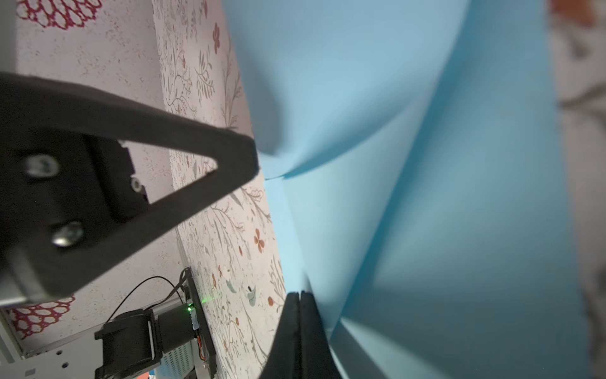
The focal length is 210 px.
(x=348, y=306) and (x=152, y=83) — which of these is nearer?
(x=348, y=306)

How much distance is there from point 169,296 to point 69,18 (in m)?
0.520

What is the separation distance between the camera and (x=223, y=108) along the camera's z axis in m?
0.157

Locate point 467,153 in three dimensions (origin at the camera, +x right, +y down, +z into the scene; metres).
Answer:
(0.032, -0.005, 0.041)

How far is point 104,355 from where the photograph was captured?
0.971ft

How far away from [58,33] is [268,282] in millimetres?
600

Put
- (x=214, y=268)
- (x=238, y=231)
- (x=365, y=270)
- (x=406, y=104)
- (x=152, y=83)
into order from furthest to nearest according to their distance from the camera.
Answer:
(x=152, y=83), (x=214, y=268), (x=238, y=231), (x=365, y=270), (x=406, y=104)

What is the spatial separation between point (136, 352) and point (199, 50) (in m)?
0.400

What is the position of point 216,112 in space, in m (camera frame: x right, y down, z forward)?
(-0.069, -0.055, 0.173)

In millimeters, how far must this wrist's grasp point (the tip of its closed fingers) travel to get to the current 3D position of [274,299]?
41

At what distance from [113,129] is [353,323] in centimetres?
9.8

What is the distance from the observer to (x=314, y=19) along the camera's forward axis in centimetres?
5.6

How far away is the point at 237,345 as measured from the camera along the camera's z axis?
21.5cm

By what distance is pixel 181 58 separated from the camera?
0.251 metres

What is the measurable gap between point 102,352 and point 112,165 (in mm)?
370

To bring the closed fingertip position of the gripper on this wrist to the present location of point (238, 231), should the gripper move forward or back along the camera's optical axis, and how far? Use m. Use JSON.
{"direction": "forward", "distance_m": 0.073}

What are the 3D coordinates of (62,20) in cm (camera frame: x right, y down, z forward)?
(-44.5, -28.4, 39.2)

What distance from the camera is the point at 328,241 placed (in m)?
0.078

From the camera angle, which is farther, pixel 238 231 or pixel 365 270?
pixel 238 231

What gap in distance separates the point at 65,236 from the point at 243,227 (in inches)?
3.80

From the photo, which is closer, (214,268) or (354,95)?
(354,95)

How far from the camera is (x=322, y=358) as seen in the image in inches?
2.37

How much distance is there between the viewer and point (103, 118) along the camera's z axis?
64 mm

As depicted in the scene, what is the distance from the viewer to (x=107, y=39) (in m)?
0.433

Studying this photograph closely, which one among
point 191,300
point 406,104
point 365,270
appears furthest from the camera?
point 191,300

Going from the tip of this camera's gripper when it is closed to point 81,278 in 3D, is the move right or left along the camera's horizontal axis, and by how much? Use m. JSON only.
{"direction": "left", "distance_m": 0.070}

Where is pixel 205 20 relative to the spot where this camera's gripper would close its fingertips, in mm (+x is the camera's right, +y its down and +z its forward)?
(-74, -169, 69)
